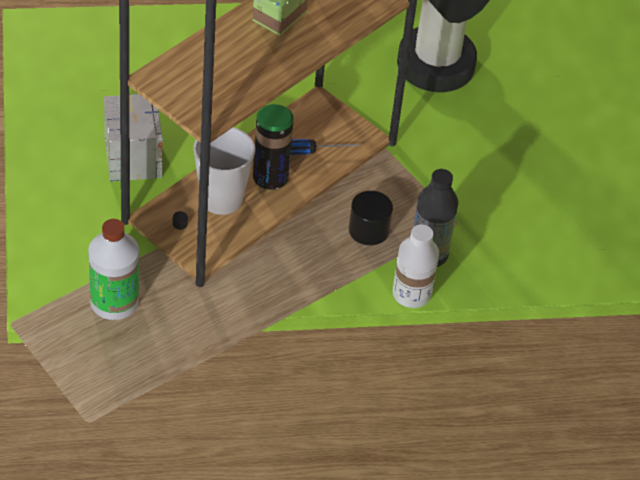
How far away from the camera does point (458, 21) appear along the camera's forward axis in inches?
117.72

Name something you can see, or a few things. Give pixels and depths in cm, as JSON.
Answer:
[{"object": "cylinder", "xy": [370, 217], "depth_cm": 284.8}, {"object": "can", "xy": [272, 146], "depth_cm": 285.3}]

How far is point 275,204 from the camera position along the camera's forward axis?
291.2cm

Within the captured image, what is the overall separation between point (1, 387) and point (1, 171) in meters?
0.555

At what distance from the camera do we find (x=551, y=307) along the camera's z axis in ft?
9.316

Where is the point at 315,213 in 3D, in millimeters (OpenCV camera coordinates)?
(-7, -39, 2918)

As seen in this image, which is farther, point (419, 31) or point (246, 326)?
point (419, 31)

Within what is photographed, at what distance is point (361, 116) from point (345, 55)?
0.462 ft

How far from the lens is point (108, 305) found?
9.001ft

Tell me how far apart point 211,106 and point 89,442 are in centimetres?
137.2

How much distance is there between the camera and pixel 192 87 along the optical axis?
8.713ft

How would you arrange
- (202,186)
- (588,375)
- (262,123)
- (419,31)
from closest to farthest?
(202,186)
(262,123)
(419,31)
(588,375)

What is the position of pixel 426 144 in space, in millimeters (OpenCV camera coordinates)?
(161, -144, 3023)

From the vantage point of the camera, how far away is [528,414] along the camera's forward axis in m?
3.873

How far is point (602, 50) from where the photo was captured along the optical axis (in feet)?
10.436

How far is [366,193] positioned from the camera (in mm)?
2877

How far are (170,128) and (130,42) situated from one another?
0.193m

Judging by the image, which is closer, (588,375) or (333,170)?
(333,170)
